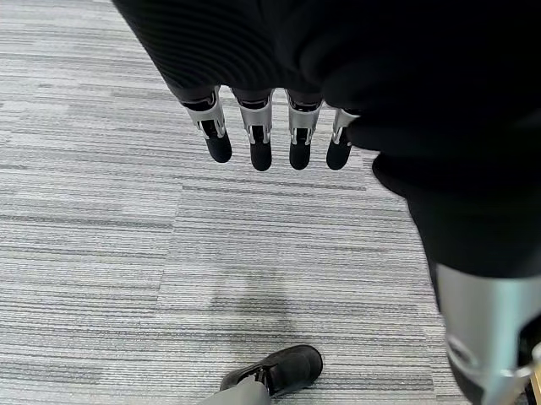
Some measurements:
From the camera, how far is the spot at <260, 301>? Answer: It's roughly 52.5 cm from the lens.
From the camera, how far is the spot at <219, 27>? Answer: It's roughly 6.7 cm from the lens.
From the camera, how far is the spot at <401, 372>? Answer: It's roughly 49.2 cm from the lens.
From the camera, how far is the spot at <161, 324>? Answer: It's roughly 49.5 cm from the lens.
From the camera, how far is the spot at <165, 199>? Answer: It's roughly 60.2 cm from the lens.
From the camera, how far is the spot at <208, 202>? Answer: It's roughly 60.7 cm from the lens.
